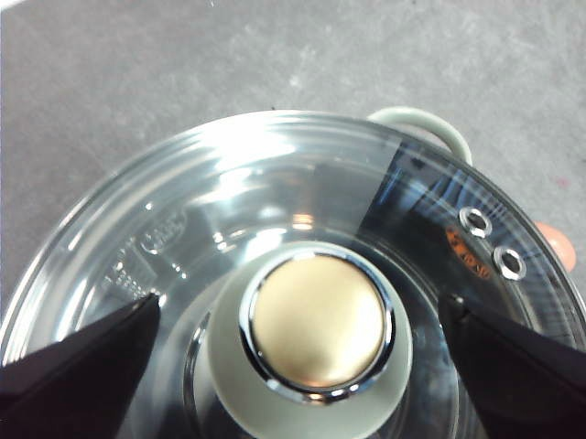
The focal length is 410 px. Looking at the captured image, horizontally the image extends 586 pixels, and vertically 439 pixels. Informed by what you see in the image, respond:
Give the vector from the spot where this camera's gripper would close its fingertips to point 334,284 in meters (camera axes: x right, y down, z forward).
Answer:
(0.011, -0.007, -0.006)

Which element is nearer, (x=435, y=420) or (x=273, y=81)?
(x=435, y=420)

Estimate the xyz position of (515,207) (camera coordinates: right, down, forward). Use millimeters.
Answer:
(103, -6, 198)

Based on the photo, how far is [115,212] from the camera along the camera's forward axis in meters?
0.198

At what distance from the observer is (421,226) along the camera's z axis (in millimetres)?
227

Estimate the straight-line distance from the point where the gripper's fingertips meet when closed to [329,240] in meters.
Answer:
0.120

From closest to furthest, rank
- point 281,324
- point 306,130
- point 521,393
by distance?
point 521,393 → point 281,324 → point 306,130

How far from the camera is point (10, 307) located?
0.566 ft

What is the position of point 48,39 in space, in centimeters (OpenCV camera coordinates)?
(-25.2, -18.2, 41.8)

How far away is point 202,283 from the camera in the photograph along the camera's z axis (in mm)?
252

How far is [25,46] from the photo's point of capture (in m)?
0.413

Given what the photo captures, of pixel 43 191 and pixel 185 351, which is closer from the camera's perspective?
pixel 185 351

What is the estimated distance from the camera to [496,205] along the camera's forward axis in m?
0.203

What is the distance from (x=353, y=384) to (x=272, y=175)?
138mm

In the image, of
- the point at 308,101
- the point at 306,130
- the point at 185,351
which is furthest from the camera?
the point at 308,101

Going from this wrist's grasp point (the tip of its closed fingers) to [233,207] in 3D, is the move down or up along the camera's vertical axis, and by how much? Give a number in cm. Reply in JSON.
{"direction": "up", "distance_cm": 3.4}

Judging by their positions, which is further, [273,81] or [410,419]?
[273,81]

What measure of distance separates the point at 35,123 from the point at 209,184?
252 mm

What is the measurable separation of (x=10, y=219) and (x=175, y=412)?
0.697 ft

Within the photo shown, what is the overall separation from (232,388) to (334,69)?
0.356m

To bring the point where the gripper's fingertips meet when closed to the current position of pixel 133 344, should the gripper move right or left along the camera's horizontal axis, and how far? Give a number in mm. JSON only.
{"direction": "left", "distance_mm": 44}

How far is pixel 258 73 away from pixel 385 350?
0.349m

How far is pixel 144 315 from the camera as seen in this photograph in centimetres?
11.7

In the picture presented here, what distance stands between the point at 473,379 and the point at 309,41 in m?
0.396

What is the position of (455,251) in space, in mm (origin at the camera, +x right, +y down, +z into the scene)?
(82, 17, 219)

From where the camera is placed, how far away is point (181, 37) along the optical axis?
1.403 ft

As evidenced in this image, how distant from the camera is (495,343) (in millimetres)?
101
